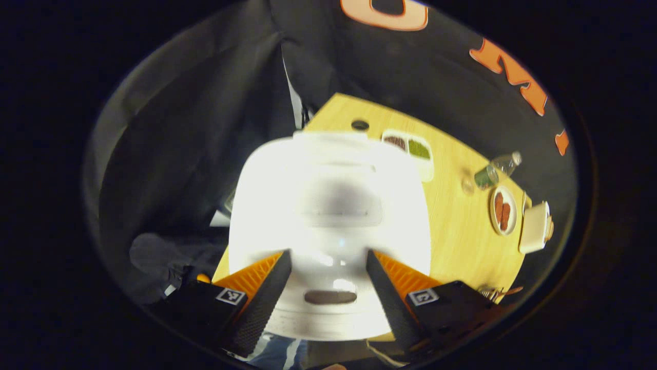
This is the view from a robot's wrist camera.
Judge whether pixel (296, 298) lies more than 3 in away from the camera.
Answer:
yes
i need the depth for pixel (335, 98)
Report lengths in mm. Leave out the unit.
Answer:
549
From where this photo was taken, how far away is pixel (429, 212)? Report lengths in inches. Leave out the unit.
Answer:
14.0
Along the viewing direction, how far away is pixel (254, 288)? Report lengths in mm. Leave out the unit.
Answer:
82
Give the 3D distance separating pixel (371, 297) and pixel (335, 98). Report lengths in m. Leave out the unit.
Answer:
0.667
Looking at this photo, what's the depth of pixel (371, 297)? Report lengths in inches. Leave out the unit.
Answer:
5.6
